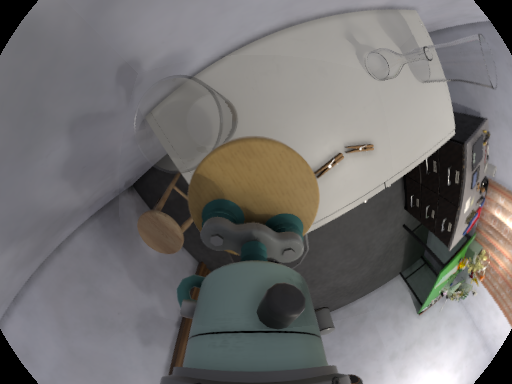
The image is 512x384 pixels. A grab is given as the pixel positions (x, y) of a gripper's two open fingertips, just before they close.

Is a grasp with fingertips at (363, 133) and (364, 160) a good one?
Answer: Yes

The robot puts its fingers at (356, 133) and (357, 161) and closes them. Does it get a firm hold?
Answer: Yes

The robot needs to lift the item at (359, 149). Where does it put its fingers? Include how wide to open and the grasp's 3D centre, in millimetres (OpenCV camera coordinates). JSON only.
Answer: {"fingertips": [[359, 139], [359, 156]], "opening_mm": 36, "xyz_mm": [218, -93, 316]}

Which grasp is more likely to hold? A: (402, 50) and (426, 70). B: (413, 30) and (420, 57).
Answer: A

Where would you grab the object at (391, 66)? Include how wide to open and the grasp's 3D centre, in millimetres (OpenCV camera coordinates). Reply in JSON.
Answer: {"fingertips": [[410, 43], [419, 68]], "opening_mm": 44, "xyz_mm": [255, -218, 132]}

